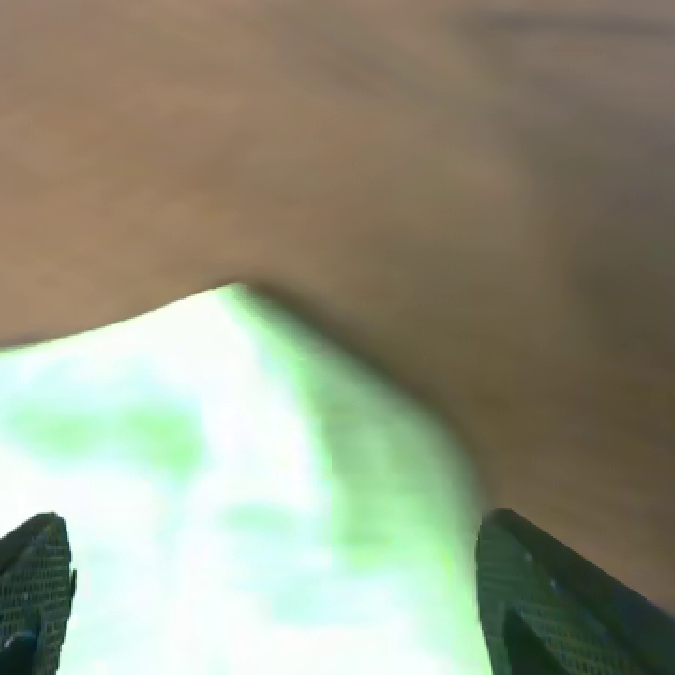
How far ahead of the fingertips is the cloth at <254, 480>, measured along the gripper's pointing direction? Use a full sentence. Along the tool axis, the cloth at <254, 480> sits beyond the tool tip by 10.1 cm.
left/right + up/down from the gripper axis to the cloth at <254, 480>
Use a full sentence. To line the gripper up with the cloth at <254, 480> in its own frame, it should move 0.5 cm to the left and 6.4 cm down.
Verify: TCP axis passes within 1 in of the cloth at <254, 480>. no
